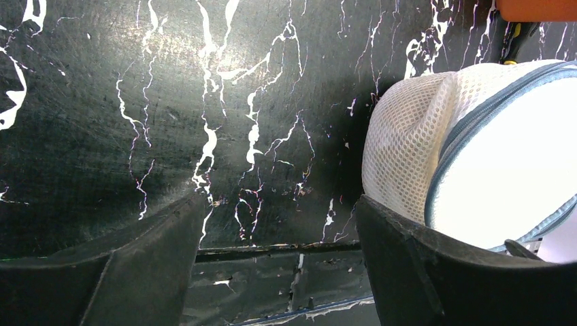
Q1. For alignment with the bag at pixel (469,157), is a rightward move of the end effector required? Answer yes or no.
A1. Yes

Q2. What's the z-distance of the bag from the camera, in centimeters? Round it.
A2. ~20 centimetres

